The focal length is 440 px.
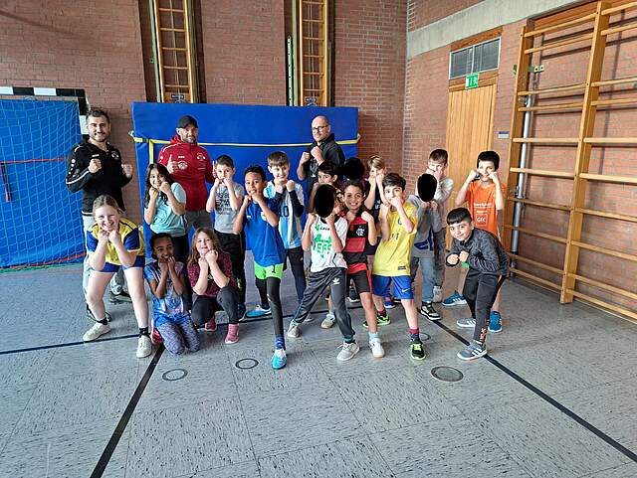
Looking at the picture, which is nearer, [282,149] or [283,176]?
[283,176]

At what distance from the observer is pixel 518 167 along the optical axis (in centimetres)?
484

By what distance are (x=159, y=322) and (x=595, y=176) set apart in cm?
385

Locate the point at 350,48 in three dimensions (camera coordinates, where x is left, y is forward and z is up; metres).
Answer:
(-0.50, 6.76, 2.94)

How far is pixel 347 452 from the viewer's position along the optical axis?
221 centimetres

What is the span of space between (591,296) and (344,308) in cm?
268

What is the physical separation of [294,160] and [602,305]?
409 cm

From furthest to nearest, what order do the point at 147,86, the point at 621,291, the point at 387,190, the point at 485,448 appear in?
the point at 147,86 > the point at 621,291 > the point at 387,190 > the point at 485,448

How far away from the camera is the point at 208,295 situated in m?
3.45

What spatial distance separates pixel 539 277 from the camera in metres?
4.63

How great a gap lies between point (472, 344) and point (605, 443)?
3.46ft

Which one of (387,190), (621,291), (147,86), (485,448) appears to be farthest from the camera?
(147,86)

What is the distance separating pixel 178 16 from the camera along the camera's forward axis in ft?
19.7

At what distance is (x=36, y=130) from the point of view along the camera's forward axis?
564 centimetres

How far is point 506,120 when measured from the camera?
5000 mm

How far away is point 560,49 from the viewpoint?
4.34 metres

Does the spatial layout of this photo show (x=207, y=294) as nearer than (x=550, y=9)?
Yes

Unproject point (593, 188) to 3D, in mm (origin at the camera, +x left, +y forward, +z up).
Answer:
(-2547, 4070, 470)

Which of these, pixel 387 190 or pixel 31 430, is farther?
pixel 387 190

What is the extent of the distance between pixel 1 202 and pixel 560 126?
6658 mm

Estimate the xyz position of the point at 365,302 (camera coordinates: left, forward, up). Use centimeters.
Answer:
(-33, 310, -45)

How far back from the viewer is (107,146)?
380 centimetres

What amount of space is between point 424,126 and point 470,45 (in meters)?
1.39
